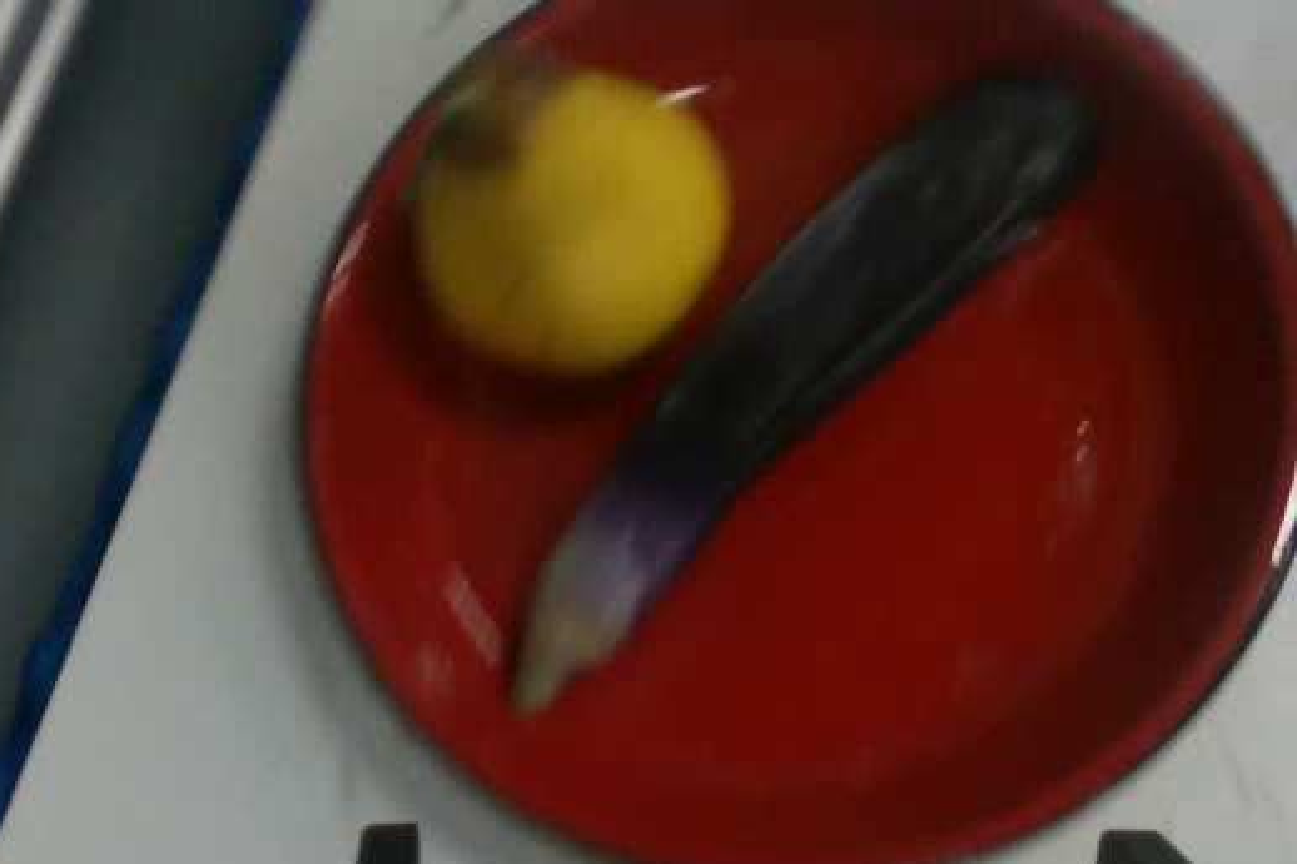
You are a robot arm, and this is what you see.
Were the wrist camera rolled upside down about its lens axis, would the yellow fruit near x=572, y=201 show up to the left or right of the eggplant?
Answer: right
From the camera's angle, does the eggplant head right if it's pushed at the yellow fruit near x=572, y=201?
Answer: no
